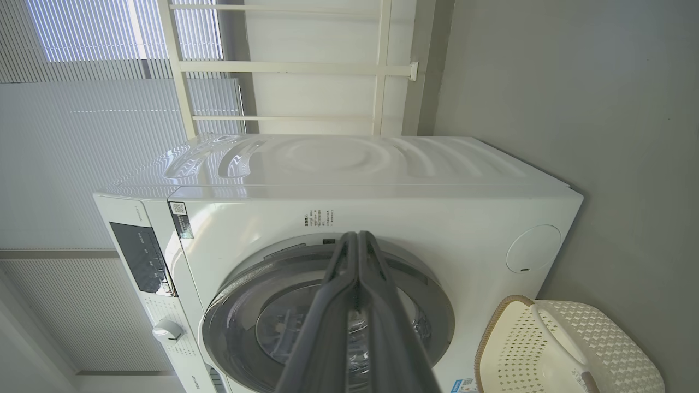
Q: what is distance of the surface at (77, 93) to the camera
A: 1017 mm
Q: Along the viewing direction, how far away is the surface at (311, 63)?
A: 971 mm
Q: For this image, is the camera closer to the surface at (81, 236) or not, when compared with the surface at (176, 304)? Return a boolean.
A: false
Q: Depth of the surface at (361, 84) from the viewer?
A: 1027 mm
